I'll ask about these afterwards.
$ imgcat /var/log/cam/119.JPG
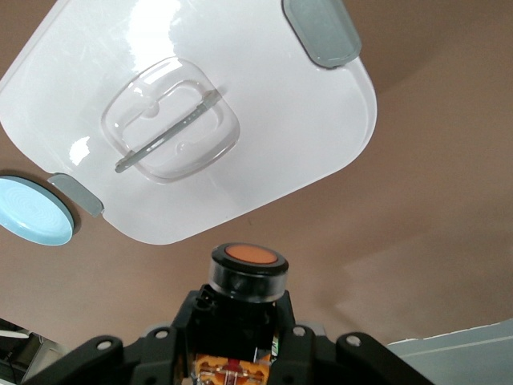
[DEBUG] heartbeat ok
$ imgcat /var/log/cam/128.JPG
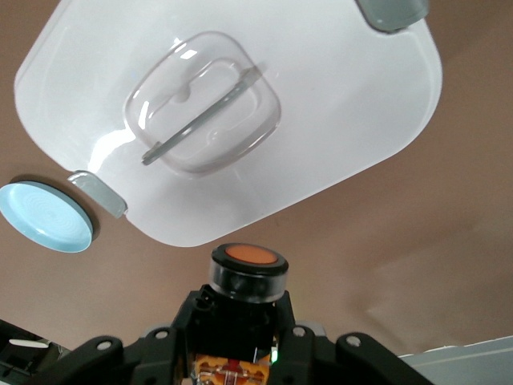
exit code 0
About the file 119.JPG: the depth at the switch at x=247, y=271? Approx. 0.122 m
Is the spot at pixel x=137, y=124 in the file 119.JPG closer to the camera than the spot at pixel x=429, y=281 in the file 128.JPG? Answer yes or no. Yes
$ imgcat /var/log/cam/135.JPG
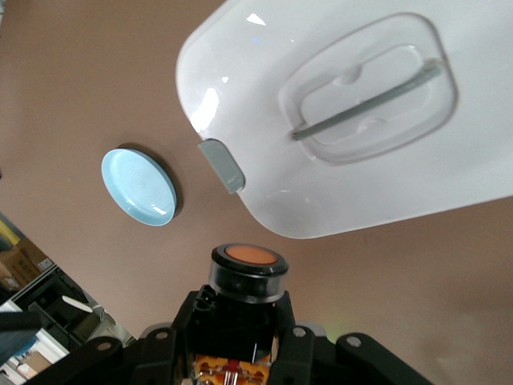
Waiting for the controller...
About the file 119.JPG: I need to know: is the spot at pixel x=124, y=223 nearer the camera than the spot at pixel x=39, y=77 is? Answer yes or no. No
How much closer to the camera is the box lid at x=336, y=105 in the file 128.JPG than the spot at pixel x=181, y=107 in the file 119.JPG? 0.037 m
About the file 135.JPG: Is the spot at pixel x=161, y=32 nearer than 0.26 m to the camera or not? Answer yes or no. No
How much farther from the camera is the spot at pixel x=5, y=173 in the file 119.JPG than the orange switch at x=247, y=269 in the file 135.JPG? 0.455 m
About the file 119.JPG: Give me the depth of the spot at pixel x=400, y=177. Approx. 0.452 m
